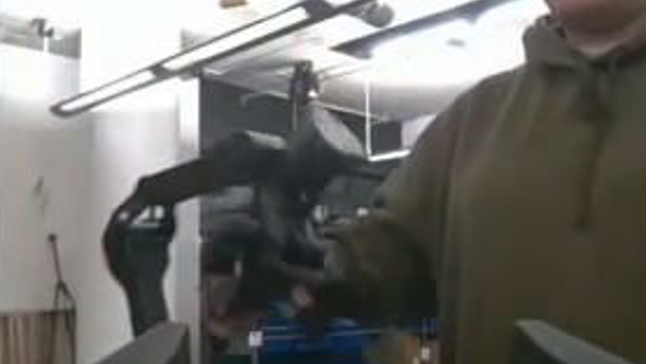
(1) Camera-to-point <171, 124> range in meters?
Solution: 5.27 metres
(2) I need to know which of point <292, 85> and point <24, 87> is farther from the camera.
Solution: Point <292, 85>
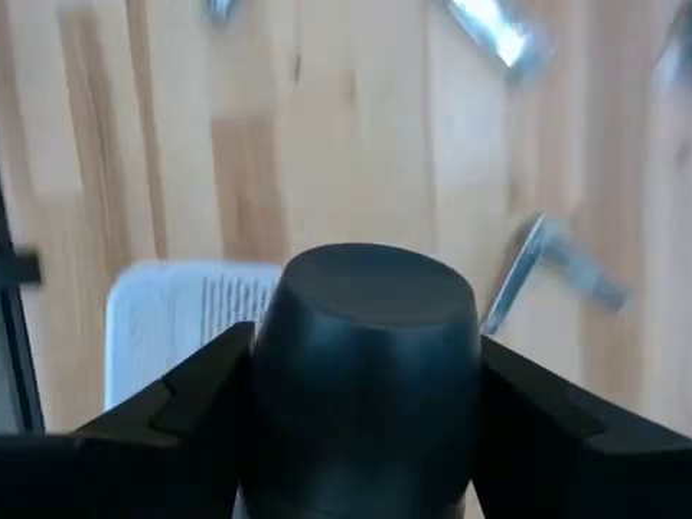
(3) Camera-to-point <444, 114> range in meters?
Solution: 0.28 metres
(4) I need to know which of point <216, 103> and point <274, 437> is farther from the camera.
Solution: Point <216, 103>
